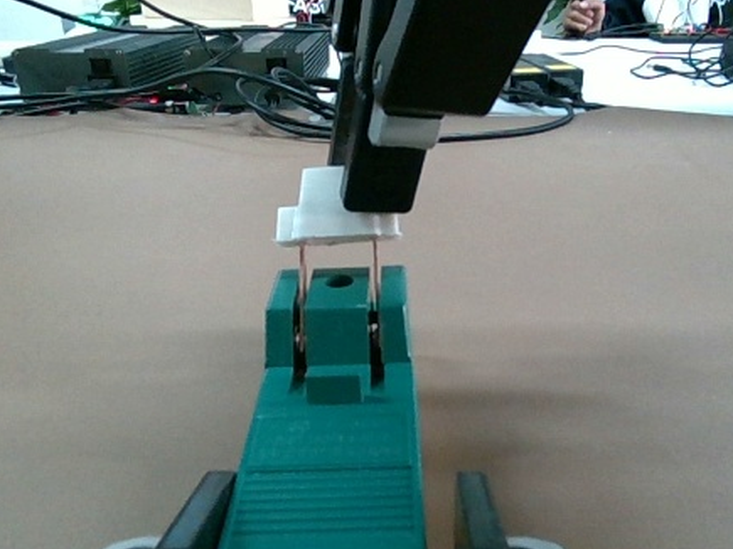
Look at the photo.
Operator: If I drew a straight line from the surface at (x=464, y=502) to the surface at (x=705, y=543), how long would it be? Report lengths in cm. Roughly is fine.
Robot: 7
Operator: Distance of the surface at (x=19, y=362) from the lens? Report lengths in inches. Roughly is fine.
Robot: 10
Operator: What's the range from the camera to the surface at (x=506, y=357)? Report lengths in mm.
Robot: 245
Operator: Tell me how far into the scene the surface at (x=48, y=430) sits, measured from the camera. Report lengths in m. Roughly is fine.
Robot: 0.22
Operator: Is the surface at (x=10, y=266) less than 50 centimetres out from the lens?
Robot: Yes.
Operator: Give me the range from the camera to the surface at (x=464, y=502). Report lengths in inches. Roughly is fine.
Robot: 5
